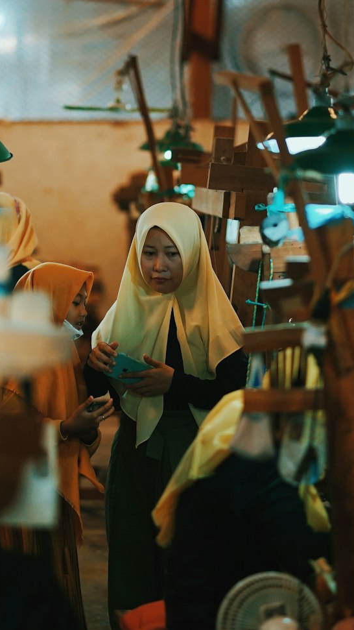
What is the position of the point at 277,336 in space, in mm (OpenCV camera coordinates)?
(227, 48, 2386)

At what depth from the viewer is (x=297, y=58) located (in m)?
2.85

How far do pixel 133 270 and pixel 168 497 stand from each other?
141cm

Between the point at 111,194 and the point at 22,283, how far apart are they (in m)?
7.24

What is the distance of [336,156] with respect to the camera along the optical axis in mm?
2705

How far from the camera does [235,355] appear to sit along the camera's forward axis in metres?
3.87

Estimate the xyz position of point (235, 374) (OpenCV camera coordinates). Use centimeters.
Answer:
(21, 22, 385)

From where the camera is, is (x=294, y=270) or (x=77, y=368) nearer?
(x=294, y=270)

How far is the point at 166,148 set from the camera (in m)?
7.89

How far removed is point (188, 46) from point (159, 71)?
55cm

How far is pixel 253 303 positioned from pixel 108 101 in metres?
6.69

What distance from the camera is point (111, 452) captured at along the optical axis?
377cm

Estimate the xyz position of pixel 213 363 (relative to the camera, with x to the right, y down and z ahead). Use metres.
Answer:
(0.13, 0.17, 3.81)

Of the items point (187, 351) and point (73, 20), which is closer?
point (187, 351)

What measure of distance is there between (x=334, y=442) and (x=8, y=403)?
165 centimetres

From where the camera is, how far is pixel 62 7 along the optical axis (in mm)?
10521

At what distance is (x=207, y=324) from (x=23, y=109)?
24.2ft

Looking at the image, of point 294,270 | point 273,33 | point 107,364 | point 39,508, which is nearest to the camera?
point 39,508

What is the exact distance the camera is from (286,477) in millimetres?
2380

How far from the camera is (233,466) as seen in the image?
2643mm

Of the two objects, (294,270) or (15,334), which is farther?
(294,270)

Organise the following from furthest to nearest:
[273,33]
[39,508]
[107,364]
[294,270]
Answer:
[273,33] → [107,364] → [294,270] → [39,508]

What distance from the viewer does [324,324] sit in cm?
233
